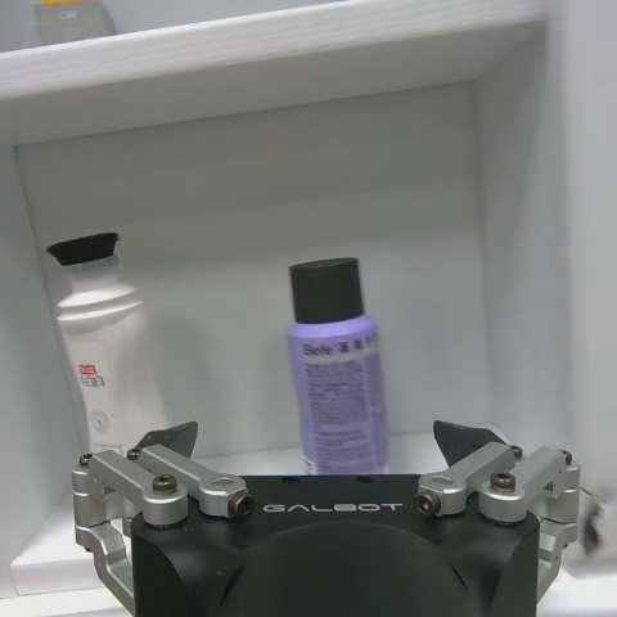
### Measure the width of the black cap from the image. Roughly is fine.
0.03 m

